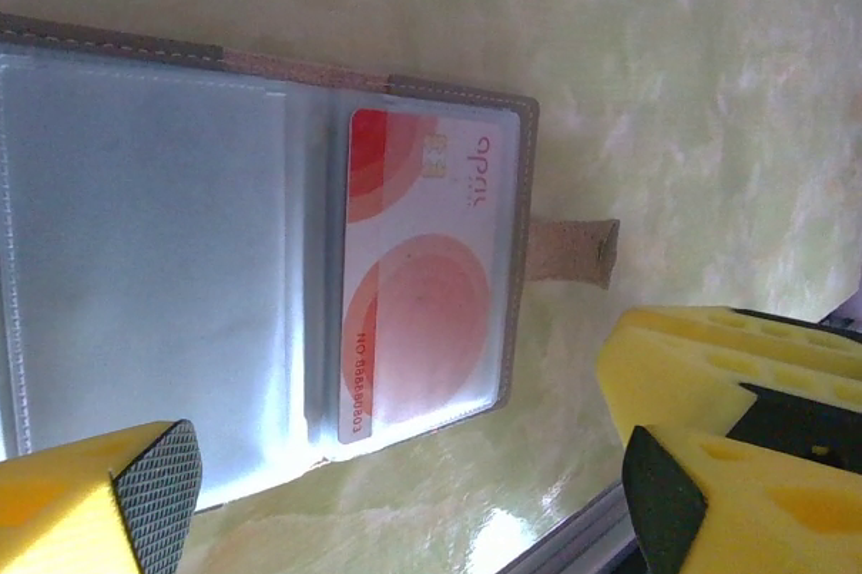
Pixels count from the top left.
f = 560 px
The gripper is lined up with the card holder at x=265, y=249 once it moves 33 mm left and 11 mm up.
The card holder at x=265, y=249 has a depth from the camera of 124 mm.
